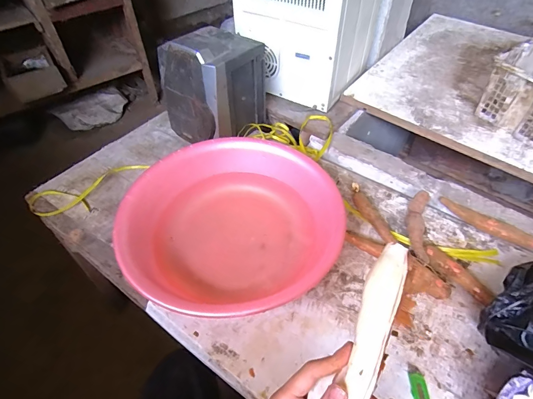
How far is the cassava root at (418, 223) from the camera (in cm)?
71.0
